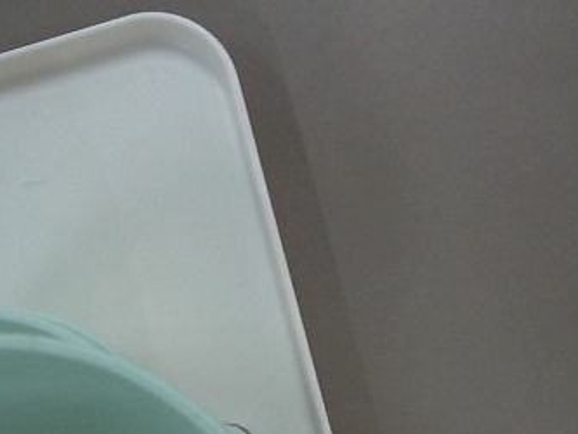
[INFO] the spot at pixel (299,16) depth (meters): 0.312
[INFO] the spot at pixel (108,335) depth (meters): 0.305
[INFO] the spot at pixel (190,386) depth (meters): 0.301
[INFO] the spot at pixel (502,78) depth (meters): 0.303
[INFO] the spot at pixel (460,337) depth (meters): 0.296
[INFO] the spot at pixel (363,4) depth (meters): 0.310
